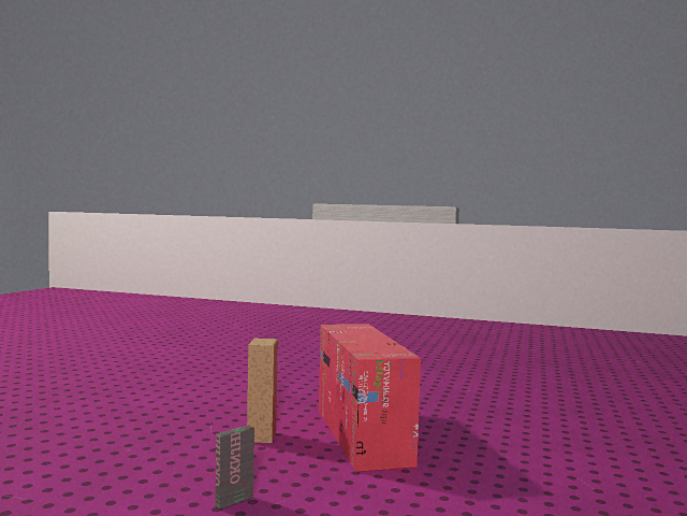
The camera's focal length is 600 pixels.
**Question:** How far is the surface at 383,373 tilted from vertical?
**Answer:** Approximately 0°

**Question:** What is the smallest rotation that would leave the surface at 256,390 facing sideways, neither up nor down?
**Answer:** Approximately 0°

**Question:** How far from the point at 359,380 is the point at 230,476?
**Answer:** Approximately 11.7 cm

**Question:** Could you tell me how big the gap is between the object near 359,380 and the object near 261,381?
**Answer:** Approximately 5.0 cm

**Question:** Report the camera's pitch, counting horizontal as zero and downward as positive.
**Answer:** Approximately 4°

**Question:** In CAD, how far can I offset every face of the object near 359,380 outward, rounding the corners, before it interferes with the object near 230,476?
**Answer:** Approximately 8.6 cm

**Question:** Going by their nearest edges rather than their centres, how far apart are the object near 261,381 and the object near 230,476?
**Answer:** Approximately 9.6 cm

